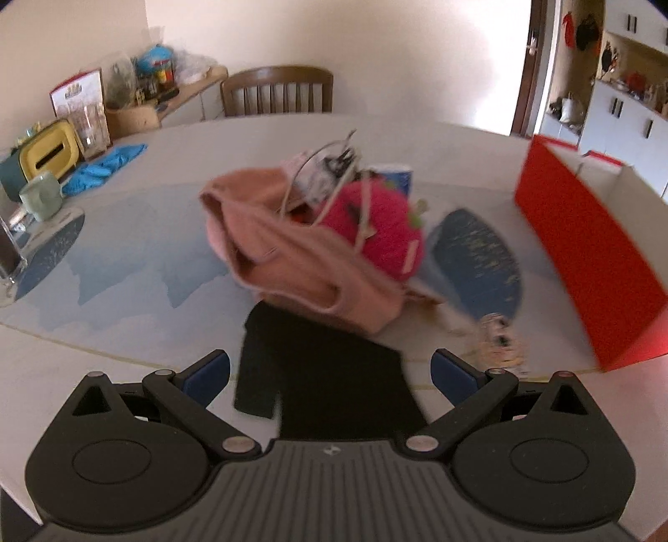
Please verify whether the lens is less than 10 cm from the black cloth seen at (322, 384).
Nope
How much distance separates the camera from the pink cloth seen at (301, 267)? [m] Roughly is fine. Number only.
0.22
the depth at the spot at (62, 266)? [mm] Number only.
318
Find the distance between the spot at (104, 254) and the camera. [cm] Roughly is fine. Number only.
33
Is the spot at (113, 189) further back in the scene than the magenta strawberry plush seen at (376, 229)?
Yep
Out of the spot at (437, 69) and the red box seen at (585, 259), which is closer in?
red box seen at (585, 259)
